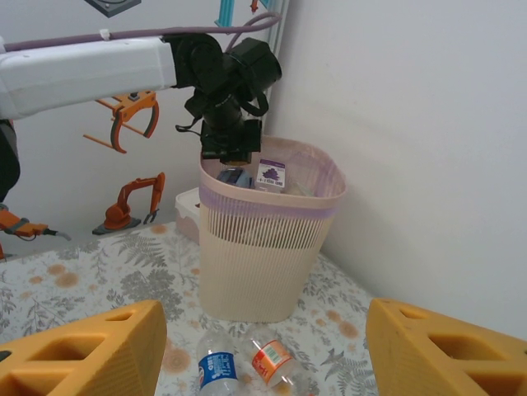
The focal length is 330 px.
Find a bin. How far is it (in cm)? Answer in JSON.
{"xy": [263, 247], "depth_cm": 52.0}
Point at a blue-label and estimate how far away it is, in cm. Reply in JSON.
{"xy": [218, 367], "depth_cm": 47.8}
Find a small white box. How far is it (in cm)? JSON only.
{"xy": [188, 210], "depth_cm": 78.5}
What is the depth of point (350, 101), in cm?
77.2
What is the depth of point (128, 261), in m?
0.711
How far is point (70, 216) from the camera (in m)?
0.766
